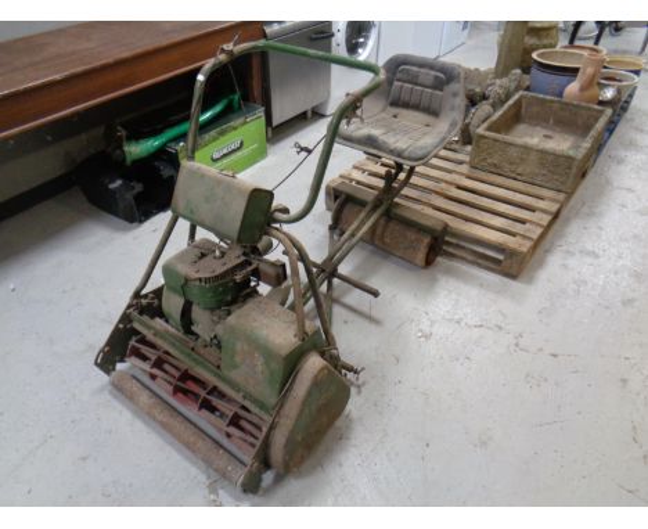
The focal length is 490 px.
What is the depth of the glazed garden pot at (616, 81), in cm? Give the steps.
Edges: (600, 74), (636, 85)
Real span ≈ 25.4 cm
Span in the image = √((636 − 600)² + (85 − 74)²) = 38 px
Distance = focal length × real span ÷ span in the image = 490 × 25.4 ÷ 38 = 327.5 cm
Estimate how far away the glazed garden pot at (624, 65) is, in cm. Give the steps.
Edges: (606, 58), (643, 68)
Real span ≈ 28.4 cm
Span in the image = √((643 − 606)² + (68 − 58)²) = 38 px
Distance = focal length × real span ÷ span in the image = 490 × 28.4 ÷ 38 = 366.2 cm
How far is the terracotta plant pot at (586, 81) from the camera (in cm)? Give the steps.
Edges: (588, 52), (580, 103)
Real span ≈ 30.4 cm
Span in the image = √((588 − 580)² + (103 − 52)²) = 52 px
Distance = focal length × real span ÷ span in the image = 490 × 30.4 ÷ 52 = 286.5 cm
